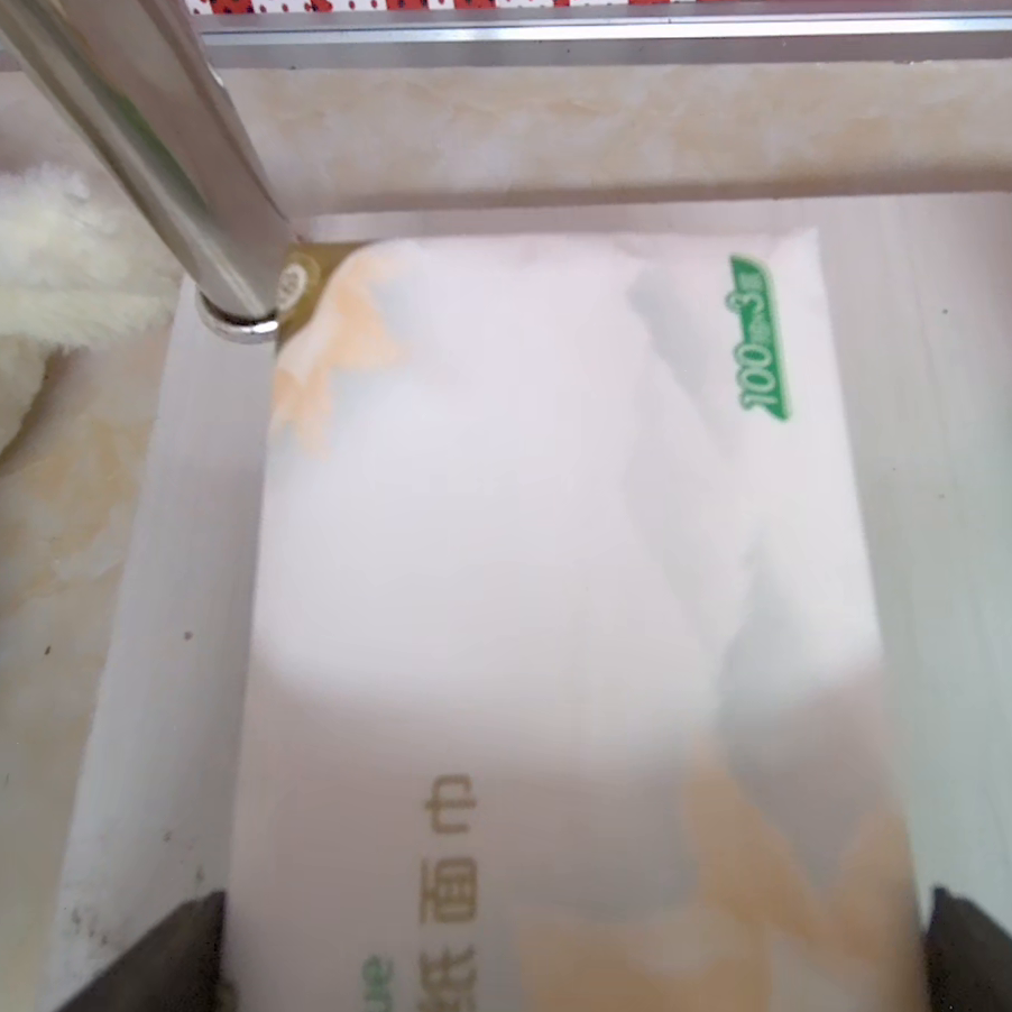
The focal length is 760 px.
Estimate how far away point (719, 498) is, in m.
0.10
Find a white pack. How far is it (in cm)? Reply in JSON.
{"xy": [551, 545], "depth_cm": 9.9}
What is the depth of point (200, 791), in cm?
14.4
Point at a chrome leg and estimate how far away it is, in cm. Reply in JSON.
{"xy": [113, 77], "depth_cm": 12.4}
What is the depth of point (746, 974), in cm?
8.0
